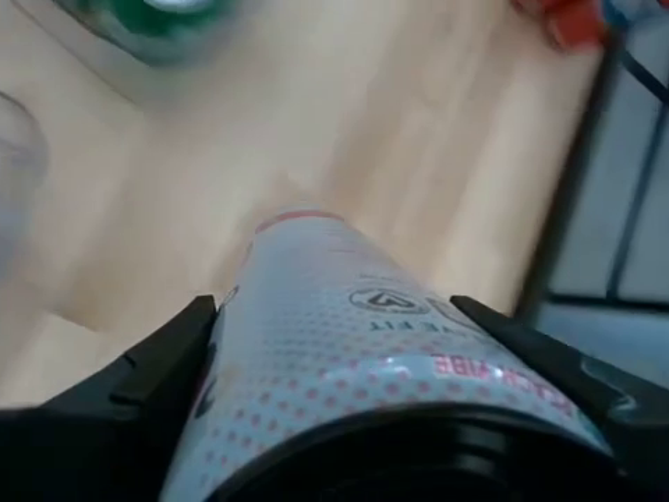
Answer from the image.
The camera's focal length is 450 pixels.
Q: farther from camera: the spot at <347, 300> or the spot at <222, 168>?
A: spot at <222, 168>
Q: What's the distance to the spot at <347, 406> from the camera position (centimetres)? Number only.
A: 5.2
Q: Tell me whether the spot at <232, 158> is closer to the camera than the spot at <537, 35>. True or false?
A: true
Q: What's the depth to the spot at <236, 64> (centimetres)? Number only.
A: 37.9
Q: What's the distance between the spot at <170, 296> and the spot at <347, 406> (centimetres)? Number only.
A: 32.5
